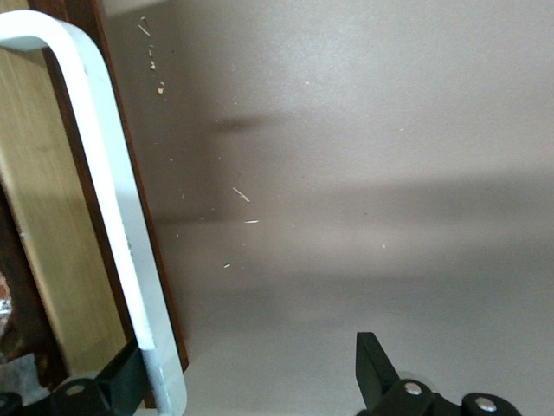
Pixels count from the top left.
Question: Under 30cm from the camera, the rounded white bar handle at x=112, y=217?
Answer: Yes

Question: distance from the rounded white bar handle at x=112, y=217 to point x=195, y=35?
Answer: Looks like 0.178m.

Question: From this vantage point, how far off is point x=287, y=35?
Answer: Its depth is about 0.227m.

